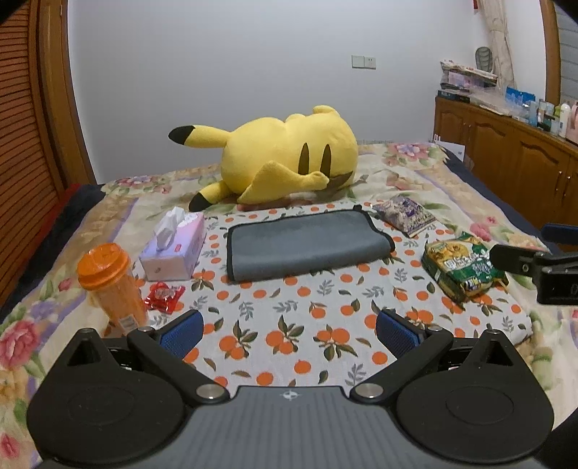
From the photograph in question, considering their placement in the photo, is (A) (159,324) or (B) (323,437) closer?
(B) (323,437)

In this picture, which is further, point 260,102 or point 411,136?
point 411,136

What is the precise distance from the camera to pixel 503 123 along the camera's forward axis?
997 mm

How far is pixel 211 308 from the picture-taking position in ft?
1.299

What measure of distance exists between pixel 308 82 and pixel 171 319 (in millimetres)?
1608

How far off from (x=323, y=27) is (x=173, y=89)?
1.013 m

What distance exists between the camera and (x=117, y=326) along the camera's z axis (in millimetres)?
324

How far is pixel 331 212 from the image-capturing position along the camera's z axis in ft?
1.989

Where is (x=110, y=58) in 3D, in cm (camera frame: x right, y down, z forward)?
(-117.2, -123.4, 109.2)

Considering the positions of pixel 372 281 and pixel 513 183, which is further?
pixel 513 183

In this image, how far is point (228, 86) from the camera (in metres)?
1.398

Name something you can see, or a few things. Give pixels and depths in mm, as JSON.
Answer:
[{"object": "cotton cloth", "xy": [289, 325], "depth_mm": 366}, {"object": "floral bedspread", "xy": [452, 180], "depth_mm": 809}, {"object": "grey towel", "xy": [305, 249], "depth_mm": 481}, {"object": "wooden cabinet", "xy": [506, 170], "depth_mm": 1078}]

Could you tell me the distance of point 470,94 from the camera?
121.6cm

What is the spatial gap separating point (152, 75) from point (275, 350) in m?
1.745

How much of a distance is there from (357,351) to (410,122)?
6.163 feet

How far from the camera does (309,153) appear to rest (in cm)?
67.0

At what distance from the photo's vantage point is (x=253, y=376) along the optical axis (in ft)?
0.987

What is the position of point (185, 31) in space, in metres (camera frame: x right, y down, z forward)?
(-0.640, -1.324, 1.122)
